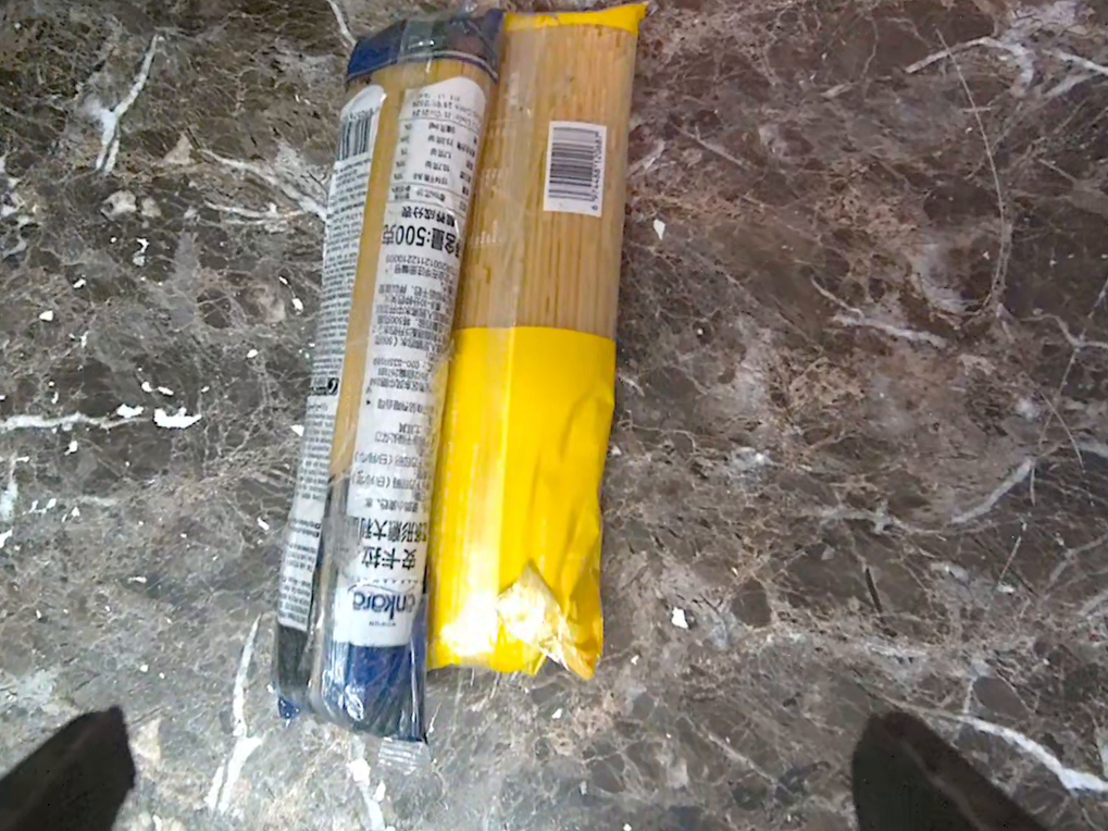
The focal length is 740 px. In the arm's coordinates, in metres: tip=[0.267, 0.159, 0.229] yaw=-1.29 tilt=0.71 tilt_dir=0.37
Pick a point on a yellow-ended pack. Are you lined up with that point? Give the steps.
Yellow-ended pack: pixel (528, 400)
Going straight down, the gripper lands at: (517, 606)
Error right in the picture ≈ 0.006 m
Error up in the picture ≈ 0.071 m
Picture right, in the arm's axes = (cos(yaw), sin(yaw)) = (cos(-1.29), sin(-1.29)) = (0.277, -0.961)
Picture up, in the arm's axes = (-sin(yaw), cos(yaw)) = (0.961, 0.277)
Move = error right × picture right + error up × picture up = 0.006 × (0.277, -0.961) + 0.071 × (0.961, 0.277) = (0.070, 0.014) m
New position = tip + move = (0.267, 0.159) + (0.070, 0.014) = (0.337, 0.173) m
Distance to move = √(0.070² + 0.014²) = 0.071 m
Lined up (within 0.02 m)? 0.071 ≥ 0.02, so no
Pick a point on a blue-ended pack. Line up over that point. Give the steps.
Blue-ended pack: pixel (355, 608)
Going straight down, the gripper lands at: (517, 606)
Error right in the picture ≈ -0.057 m
Error up in the picture ≈ 0.000 m
Picture right, in the arm's axes = (cos(yaw), sin(yaw)) = (cos(-1.29), sin(-1.29)) = (0.277, -0.961)
Picture up, in the arm's axes = (-sin(yaw), cos(yaw)) = (0.961, 0.277)
Move = error right × picture right + error up × picture up = -0.057 × (0.277, -0.961) + 0.000 × (0.961, 0.277) = (-0.016, 0.055) m
New position = tip + move = (0.267, 0.159) + (-0.016, 0.055) = (0.251, 0.214) m
Distance to move = √((-0.016)² + 0.055²) = 0.057 m
Already lined up (within 0.02 m)? 0.057 ≥ 0.02, so no
